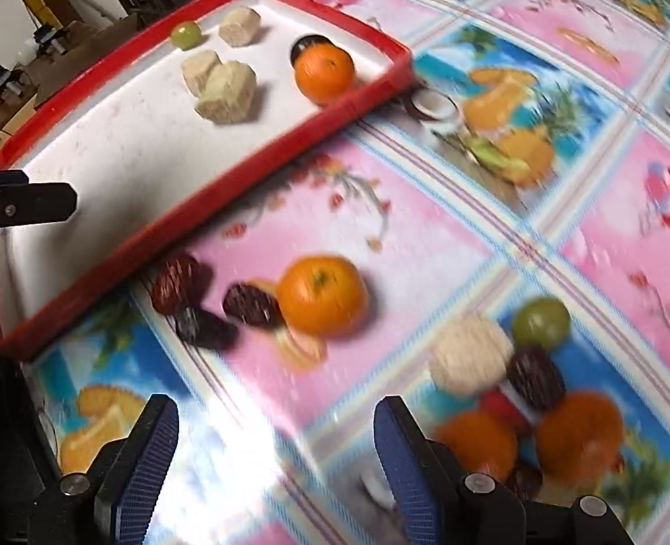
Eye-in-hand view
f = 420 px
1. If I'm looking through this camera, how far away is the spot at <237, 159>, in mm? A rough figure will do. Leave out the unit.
231
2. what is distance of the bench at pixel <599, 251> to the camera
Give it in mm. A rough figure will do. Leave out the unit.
177
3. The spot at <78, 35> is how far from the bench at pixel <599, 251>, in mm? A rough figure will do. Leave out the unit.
1940
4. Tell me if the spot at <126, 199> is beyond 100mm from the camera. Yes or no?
Yes
